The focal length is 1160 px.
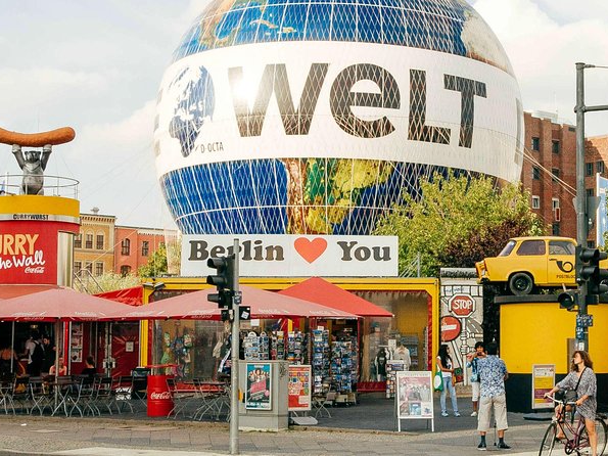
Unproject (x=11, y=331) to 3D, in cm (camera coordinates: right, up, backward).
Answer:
(-861, -305, -3407)

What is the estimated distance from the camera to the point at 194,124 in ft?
205

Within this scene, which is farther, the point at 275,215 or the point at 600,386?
the point at 275,215

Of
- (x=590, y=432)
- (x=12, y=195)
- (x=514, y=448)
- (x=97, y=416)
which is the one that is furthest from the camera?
(x=12, y=195)

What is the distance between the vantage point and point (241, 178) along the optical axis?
6028 cm

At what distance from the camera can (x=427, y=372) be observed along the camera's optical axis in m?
23.6

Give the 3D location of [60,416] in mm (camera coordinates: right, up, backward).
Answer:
(-5680, -4404, -27040)

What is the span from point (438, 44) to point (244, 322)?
29.8 meters

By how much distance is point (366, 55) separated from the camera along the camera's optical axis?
2320 inches

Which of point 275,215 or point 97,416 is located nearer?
point 97,416

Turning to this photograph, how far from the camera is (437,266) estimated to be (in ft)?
173

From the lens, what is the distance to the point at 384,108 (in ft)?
192

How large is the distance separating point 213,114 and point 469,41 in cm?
1468

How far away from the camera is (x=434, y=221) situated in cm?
5616

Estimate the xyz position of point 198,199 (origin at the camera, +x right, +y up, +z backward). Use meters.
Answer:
(-5.71, 1.53, -62.92)

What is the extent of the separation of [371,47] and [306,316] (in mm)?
36132

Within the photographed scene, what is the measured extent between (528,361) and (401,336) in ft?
28.7

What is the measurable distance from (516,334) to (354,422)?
5127mm

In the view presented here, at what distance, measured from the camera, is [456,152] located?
6205 centimetres

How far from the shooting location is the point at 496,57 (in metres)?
65.9

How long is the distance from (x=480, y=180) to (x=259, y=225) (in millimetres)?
12082

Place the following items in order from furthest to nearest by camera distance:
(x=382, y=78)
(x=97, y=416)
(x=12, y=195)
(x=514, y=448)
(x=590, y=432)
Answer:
(x=382, y=78)
(x=12, y=195)
(x=97, y=416)
(x=514, y=448)
(x=590, y=432)

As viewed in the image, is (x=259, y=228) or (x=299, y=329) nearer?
(x=299, y=329)
